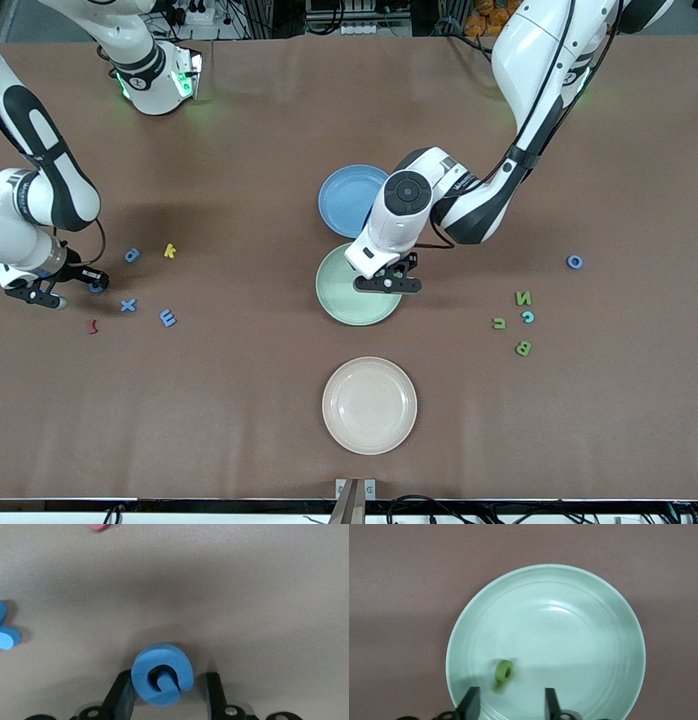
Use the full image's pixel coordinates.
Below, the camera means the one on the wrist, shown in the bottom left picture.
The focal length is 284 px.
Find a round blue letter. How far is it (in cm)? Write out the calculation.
Position in the image: (162, 674)
Opposite edges: (139, 696), (184, 653)
Span in the image = √((184 − 139)² + (696 − 653)²) = 62 px
True span ≈ 3.2 cm
Distance from the camera = focal length × true span / span in the image = 284 × 3.2 / 62 = 14.7 cm
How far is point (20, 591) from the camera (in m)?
0.147
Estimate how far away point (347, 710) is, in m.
0.154
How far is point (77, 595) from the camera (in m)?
0.146
